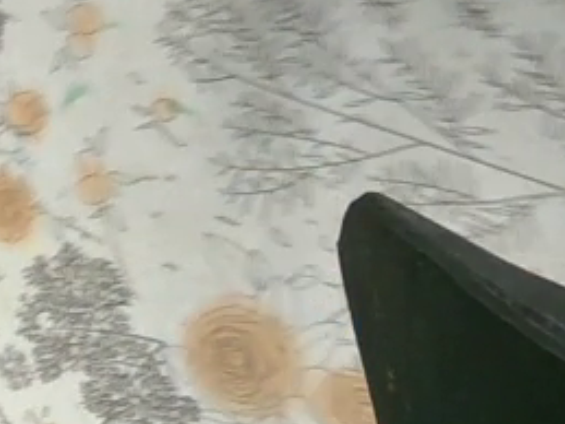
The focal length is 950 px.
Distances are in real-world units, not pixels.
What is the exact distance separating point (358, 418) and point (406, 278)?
7.90 inches

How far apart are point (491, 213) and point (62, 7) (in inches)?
6.14

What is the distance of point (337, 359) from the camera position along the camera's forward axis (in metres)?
0.319

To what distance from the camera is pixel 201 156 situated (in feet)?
1.044

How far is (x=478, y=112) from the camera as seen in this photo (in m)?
0.284

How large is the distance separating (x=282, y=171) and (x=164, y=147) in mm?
42

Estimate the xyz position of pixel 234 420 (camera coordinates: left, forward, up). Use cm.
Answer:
(1.8, 33.8, -7.1)

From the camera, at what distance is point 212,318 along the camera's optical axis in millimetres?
331

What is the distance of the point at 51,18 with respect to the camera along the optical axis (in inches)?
12.79

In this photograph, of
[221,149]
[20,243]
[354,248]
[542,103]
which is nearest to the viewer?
[354,248]

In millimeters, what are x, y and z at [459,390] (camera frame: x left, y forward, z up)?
(-19, 114, -19)

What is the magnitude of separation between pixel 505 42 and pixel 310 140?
0.209 feet

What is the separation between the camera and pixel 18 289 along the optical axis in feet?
1.178

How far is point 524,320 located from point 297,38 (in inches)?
8.08

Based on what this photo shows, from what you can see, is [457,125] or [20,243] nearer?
[457,125]

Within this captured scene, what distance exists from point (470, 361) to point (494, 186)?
184 millimetres

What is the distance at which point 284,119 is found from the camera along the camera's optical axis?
30.5cm

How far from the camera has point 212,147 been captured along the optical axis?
316mm

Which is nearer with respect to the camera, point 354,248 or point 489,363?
point 489,363

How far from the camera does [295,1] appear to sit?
294 mm

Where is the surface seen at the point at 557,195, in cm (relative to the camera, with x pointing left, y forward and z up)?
(-7.3, 28.3, 0.6)

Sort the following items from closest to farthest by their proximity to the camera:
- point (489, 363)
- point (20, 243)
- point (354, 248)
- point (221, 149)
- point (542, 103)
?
point (489, 363) < point (354, 248) < point (542, 103) < point (221, 149) < point (20, 243)

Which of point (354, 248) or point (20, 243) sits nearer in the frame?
point (354, 248)
